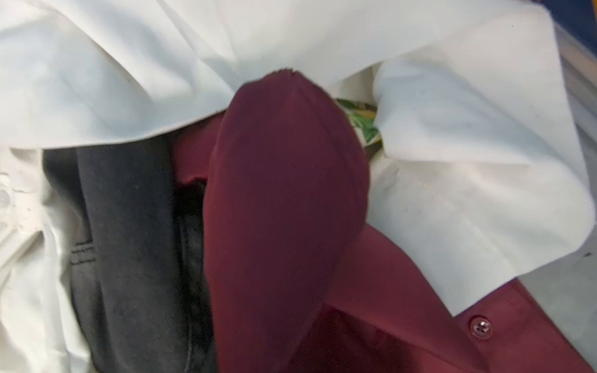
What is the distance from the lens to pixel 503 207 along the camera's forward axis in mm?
215

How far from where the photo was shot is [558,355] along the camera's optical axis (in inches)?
8.61

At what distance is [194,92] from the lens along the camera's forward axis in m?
0.186

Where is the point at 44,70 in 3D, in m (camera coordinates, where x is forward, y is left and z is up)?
(0.148, 0.140, 0.060)

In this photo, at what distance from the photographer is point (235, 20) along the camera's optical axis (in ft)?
0.594

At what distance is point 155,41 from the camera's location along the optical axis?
6.73 inches

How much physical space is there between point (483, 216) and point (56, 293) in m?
0.257

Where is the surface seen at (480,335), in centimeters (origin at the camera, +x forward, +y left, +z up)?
(22.5, -10.5, -8.1)

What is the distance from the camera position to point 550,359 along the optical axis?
219 mm

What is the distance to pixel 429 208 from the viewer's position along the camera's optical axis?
0.726ft

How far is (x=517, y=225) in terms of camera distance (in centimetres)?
21.5

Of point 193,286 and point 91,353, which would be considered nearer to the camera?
point 193,286

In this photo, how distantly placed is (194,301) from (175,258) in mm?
22

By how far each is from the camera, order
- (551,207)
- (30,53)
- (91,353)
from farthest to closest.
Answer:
(551,207) > (91,353) > (30,53)

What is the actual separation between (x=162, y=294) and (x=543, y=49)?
0.829ft

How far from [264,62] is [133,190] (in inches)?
4.29

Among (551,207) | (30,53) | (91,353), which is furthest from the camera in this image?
(551,207)

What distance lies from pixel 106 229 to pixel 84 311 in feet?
0.218

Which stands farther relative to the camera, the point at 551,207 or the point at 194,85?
the point at 551,207

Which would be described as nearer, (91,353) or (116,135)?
(116,135)

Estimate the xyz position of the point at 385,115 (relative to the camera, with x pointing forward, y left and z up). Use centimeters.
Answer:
(18.2, -4.6, 3.7)

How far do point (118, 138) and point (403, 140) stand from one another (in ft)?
0.499

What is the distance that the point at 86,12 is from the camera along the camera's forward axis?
0.149 metres
